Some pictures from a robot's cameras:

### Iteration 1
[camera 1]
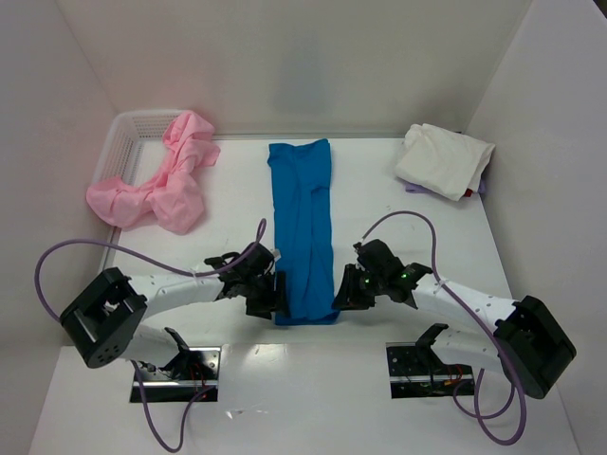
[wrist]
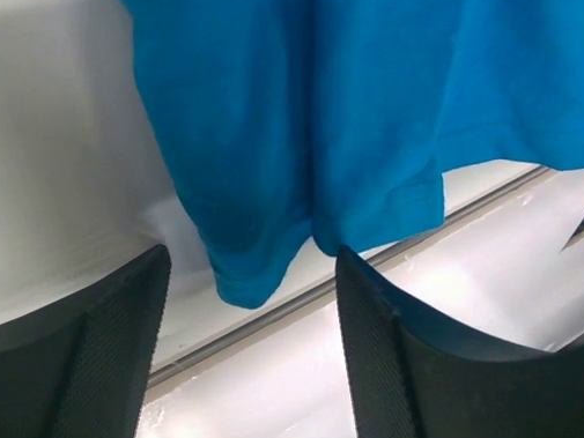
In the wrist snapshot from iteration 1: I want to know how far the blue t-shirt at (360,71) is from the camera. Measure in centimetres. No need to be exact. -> Roughly 11 cm

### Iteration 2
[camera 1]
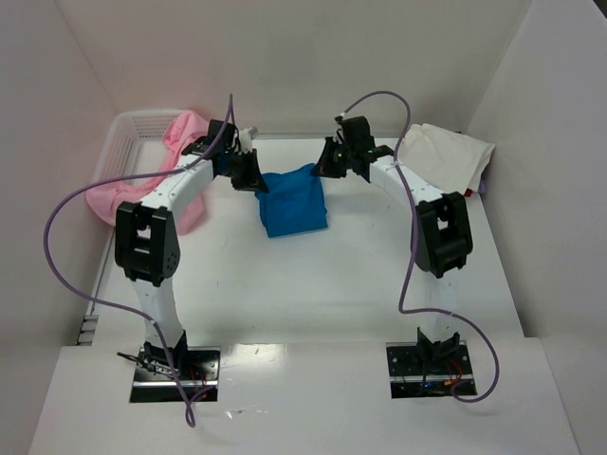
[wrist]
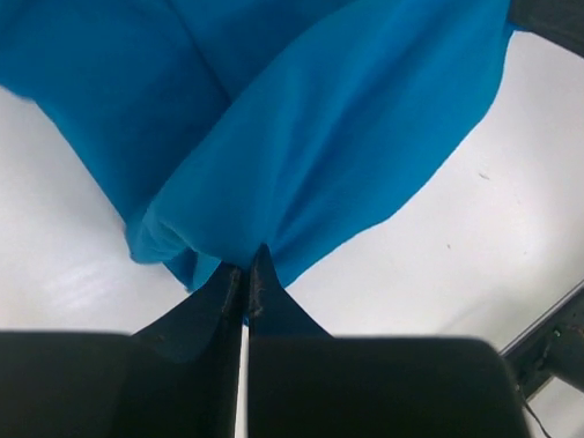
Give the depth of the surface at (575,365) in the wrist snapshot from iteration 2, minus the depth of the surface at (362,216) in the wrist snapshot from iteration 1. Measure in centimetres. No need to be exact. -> 42 cm
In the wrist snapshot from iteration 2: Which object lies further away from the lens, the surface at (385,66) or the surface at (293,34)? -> The surface at (293,34)
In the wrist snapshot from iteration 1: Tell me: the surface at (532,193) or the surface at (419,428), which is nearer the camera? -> The surface at (419,428)
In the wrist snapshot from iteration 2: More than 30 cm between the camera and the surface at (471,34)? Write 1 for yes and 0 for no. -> 0
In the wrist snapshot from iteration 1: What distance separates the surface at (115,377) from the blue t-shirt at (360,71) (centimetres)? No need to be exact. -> Roughly 9 cm
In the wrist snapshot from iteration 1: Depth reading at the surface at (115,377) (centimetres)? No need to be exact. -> Roughly 10 cm
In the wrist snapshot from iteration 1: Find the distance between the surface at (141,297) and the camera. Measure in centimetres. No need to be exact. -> Roughly 11 cm
